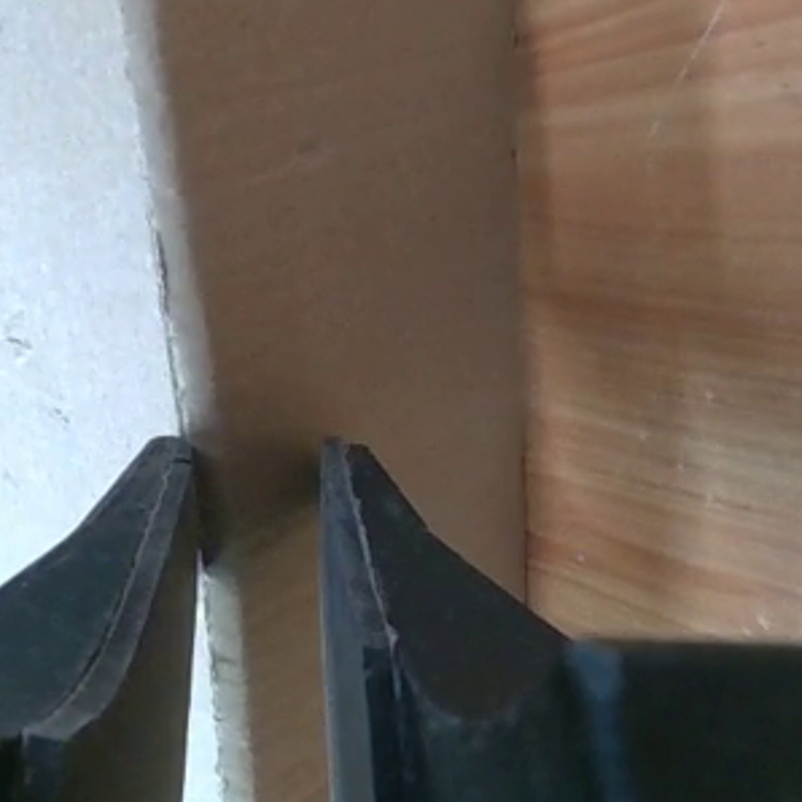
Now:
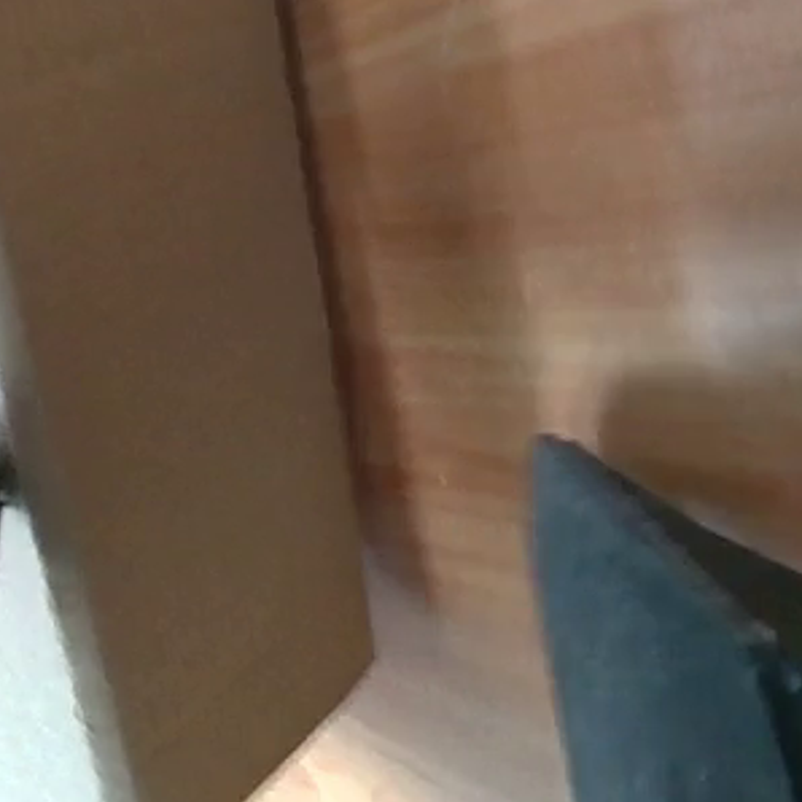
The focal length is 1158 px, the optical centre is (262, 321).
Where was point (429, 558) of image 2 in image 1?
hidden
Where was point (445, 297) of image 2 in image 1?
[613, 378]
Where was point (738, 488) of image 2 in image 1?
out of view
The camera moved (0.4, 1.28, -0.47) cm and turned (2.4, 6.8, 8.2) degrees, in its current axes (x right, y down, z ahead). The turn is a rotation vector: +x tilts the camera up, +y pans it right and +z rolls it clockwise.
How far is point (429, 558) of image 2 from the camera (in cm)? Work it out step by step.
Match in image 1: hidden, so can't triangulate
Depth by eye ≈ 20.0 cm
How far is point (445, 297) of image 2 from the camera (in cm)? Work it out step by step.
Match in image 1: (613, 378)
Lens distortion: small
Corrected for the turn = (613, 378) rotated by (-2.4, -6.8, -8.2) degrees = (476, 385)
Shift in y = 385 - 297 = 88 px
Pixels from centre = 385 - 321 = 64 px
Depth = (focal length * move down - pixels from centre * move ahead) / shift = (1158 * 1.28 - 64 * (-0.47)) / 88 = (1482.24 - (-30.08)) / 88 = 1512.32 / 88 = 17.2 cm
